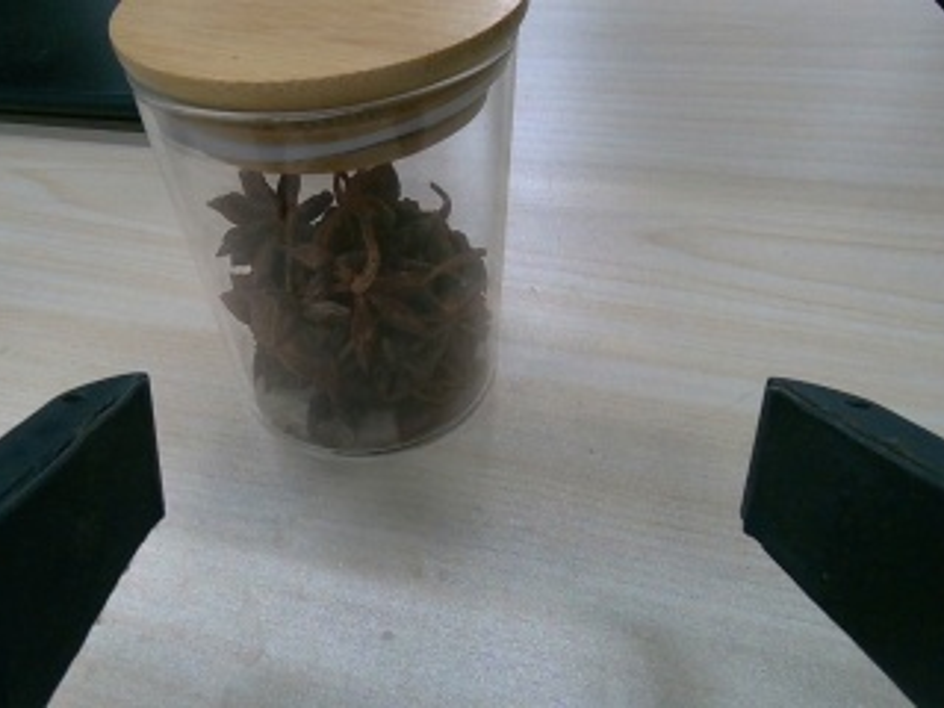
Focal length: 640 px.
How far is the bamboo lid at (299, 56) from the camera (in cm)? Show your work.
Physical size: about 5.5 cm
Opposite edges: (119, 56), (500, 56)
Size in the image = 500 - 119 = 381 px
Depth = focal length * physical size / size in the image = 640 * 5.5 / 381 = 9.2 cm
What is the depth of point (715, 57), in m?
0.269
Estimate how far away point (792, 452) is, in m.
0.081
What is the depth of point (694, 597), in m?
0.118
